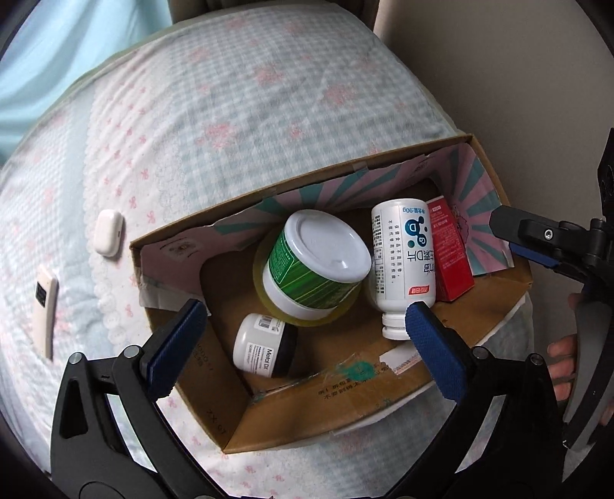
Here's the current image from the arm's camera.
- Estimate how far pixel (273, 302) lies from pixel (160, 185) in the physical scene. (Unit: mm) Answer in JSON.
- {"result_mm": 174}
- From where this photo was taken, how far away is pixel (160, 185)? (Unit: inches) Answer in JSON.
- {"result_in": 8.4}
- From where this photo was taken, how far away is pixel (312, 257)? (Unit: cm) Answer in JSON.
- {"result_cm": 13.7}
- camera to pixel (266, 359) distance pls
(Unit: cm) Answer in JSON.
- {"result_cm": 15.1}
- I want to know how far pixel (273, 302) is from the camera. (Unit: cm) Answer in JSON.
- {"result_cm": 15.8}
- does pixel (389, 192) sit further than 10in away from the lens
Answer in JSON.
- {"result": false}
